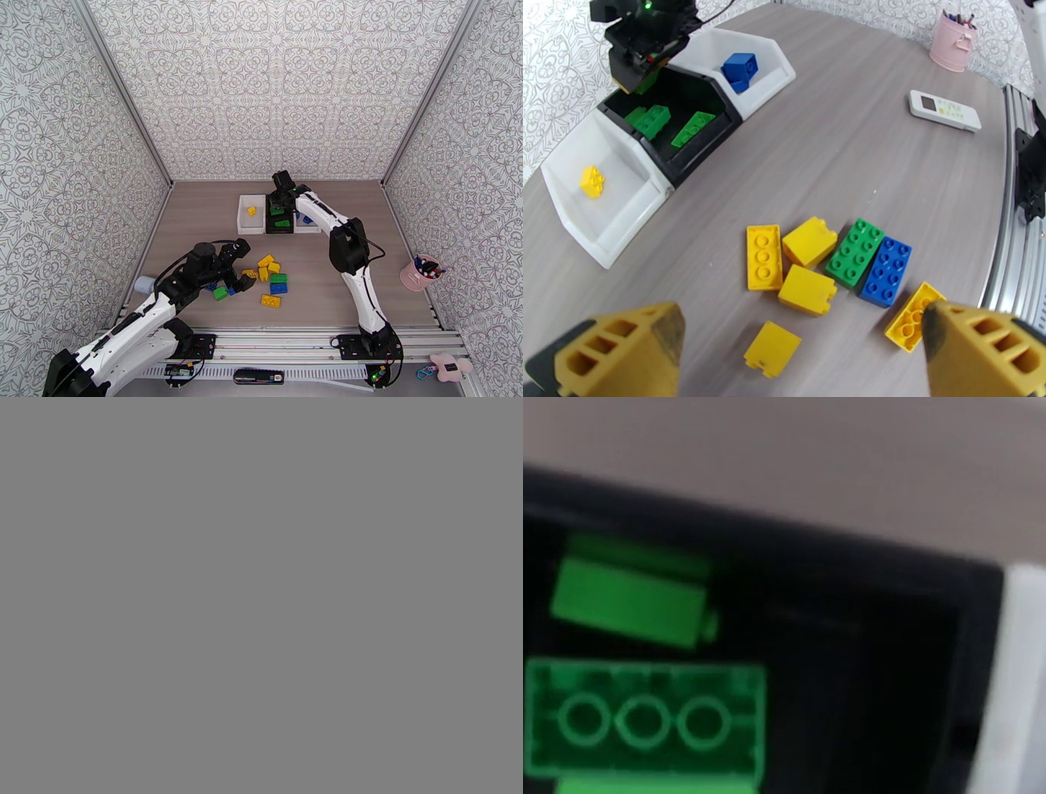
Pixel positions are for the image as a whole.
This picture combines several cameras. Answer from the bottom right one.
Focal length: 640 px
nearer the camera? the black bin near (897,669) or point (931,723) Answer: The nearer one is point (931,723).
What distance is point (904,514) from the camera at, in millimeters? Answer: Roughly 207 mm.
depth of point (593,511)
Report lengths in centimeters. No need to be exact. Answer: Roughly 11 cm from the viewpoint.
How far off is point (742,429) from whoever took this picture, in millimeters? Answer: About 202 mm from the camera.
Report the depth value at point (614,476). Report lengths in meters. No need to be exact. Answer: Close to 0.19 m.
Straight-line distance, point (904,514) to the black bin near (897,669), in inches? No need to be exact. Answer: Roughly 3 in.
